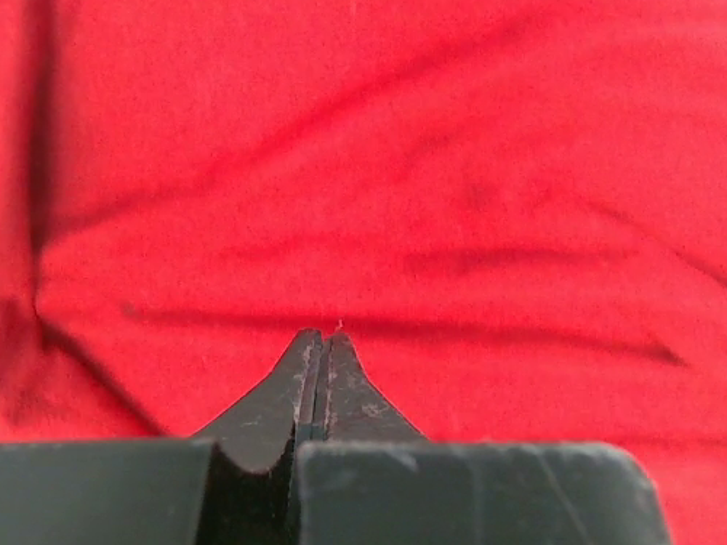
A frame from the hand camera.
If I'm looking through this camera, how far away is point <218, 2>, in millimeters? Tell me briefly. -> Roughly 167 mm from the viewpoint.
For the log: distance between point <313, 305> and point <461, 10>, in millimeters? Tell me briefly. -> Straight line: 108 mm.
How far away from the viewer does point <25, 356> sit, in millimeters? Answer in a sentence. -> I'd estimate 192 mm.
